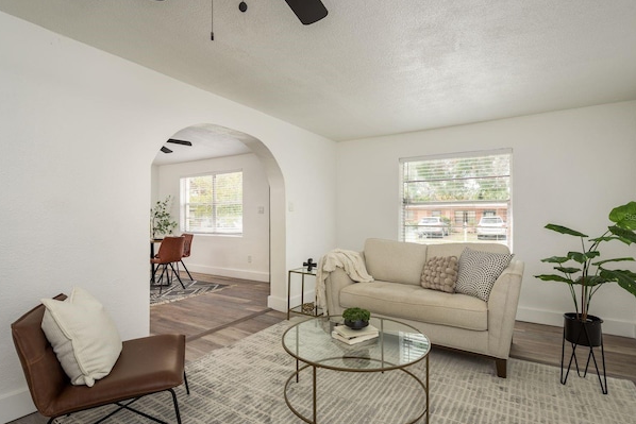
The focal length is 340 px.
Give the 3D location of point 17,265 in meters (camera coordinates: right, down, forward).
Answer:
(-1.89, 0.34, 2.15)

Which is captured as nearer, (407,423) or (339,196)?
(407,423)

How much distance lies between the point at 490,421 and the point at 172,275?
615 centimetres

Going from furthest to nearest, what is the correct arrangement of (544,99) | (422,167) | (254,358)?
(422,167)
(544,99)
(254,358)

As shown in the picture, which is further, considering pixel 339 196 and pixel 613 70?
pixel 339 196

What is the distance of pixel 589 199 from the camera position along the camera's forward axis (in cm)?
366

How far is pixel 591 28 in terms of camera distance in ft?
7.04

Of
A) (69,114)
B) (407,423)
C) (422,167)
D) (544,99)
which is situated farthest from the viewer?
(422,167)

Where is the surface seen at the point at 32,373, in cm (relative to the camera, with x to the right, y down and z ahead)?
(-129, 73, 153)

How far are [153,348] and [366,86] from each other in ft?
8.96

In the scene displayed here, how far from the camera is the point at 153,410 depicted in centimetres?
215

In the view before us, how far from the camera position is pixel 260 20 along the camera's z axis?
6.97 ft

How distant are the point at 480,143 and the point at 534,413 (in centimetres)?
317

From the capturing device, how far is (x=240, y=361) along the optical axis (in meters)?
2.84

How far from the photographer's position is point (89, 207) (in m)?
2.48

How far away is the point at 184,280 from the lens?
649 centimetres

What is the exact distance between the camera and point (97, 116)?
8.28 ft

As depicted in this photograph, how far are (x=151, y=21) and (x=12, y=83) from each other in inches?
36.9

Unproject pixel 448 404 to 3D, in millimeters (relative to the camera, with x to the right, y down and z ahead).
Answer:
(854, 1260, 2167)

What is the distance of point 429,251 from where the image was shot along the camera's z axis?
12.0ft

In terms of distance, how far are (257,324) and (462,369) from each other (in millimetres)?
2175

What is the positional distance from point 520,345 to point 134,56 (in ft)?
13.9

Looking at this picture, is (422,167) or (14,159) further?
(422,167)
